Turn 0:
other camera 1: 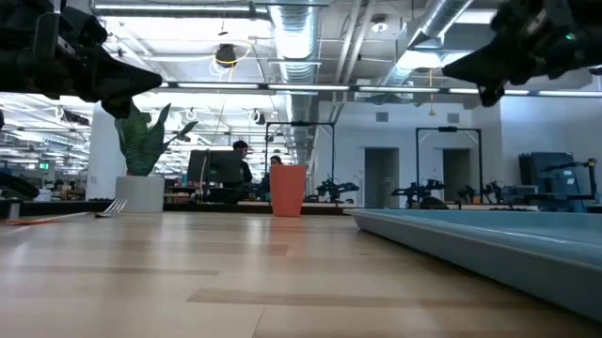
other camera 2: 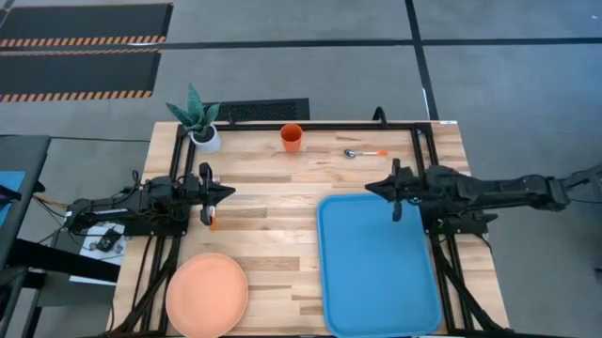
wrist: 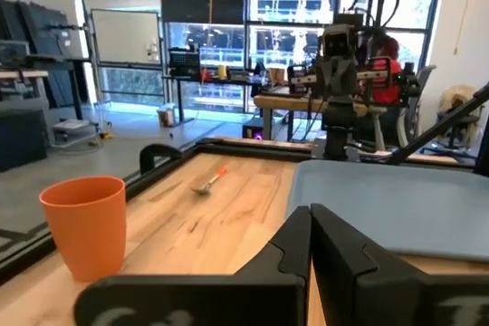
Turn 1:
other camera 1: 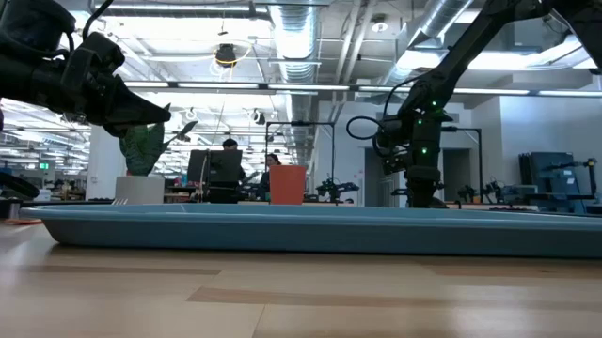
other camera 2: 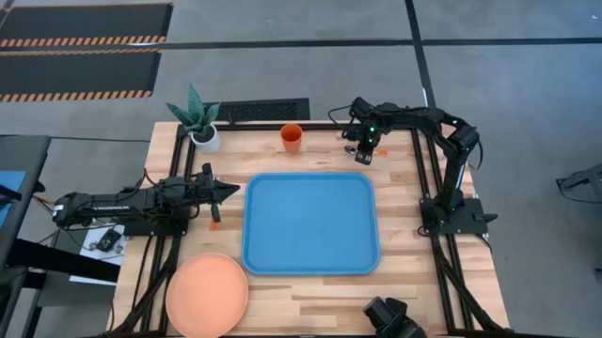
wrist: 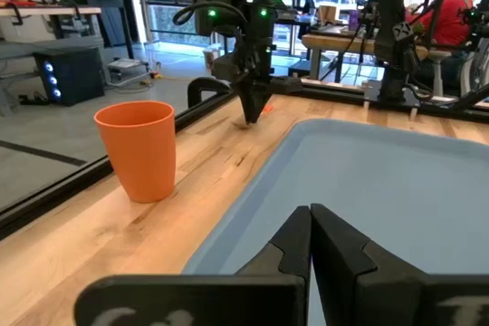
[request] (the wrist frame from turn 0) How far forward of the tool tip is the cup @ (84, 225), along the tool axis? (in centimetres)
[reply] 16.6 cm
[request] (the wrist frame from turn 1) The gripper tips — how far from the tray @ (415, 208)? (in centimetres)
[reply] 30.5 cm
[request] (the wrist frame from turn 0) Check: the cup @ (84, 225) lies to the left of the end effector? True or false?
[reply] true
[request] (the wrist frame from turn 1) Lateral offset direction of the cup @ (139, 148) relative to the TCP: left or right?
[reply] left
